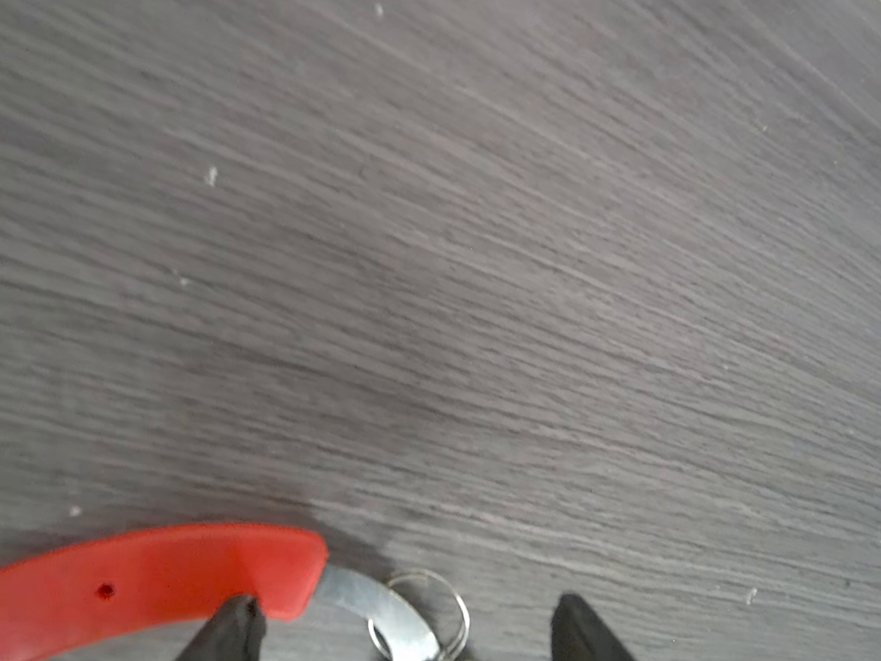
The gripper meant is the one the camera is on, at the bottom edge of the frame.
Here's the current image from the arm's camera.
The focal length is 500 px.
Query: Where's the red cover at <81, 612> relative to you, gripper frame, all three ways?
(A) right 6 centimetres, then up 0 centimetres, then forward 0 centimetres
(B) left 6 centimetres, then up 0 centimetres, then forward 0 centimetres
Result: (B) left 6 centimetres, then up 0 centimetres, then forward 0 centimetres
